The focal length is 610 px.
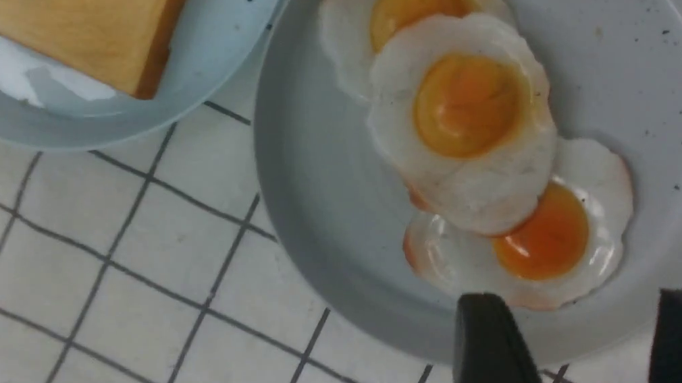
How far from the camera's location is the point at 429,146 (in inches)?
9.38

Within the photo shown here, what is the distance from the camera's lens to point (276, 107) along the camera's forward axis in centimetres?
25.5

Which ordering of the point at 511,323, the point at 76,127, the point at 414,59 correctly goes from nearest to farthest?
the point at 511,323, the point at 414,59, the point at 76,127

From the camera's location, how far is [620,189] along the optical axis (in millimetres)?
243

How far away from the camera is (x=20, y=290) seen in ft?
0.895

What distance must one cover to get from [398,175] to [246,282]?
0.262ft

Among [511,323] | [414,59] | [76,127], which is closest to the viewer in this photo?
[511,323]

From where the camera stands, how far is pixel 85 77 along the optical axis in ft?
0.881

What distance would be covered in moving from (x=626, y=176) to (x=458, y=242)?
7.1cm

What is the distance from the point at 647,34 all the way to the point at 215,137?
0.593ft

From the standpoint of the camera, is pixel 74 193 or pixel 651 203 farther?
pixel 74 193

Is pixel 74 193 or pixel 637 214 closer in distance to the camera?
pixel 637 214

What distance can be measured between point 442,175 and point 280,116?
0.072 meters

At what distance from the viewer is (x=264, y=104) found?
0.252m

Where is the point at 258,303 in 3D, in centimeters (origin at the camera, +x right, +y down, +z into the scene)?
(-3.5, 4.8, 26.3)

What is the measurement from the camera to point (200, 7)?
26.4 centimetres

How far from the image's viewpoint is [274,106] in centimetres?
25.5

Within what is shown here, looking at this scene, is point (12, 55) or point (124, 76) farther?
point (12, 55)

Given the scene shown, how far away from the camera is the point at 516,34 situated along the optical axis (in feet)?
0.786

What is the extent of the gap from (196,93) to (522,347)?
197mm

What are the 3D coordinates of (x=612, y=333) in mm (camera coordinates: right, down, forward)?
(103, 54, 234)

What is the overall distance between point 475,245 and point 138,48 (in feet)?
0.521

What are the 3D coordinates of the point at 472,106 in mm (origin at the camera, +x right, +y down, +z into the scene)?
(49, -32, 231)
